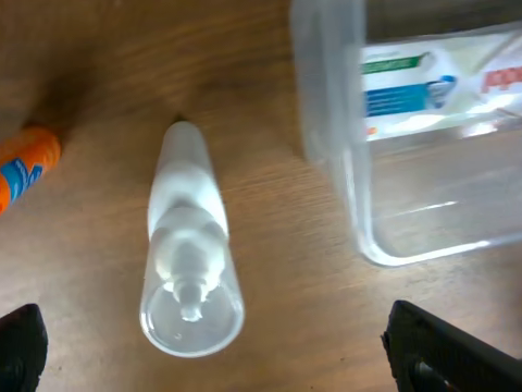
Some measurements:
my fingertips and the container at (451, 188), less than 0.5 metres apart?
yes
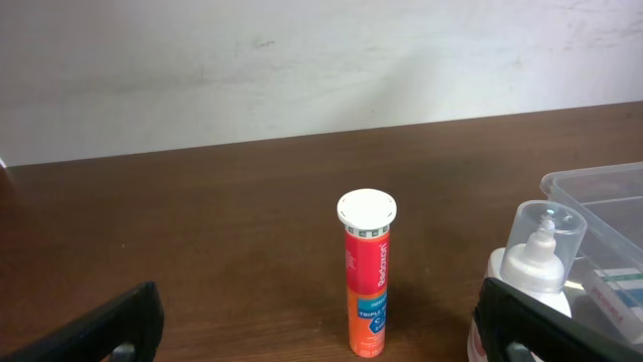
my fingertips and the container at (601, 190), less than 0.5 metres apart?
yes
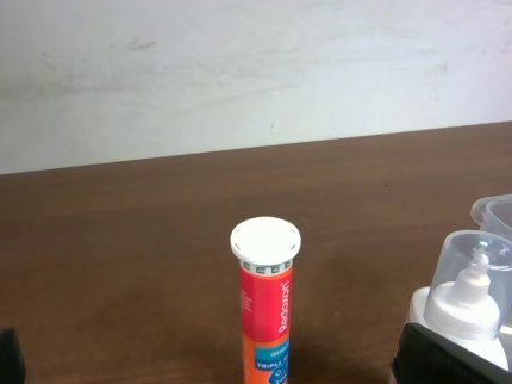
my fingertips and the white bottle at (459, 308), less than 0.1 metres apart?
no
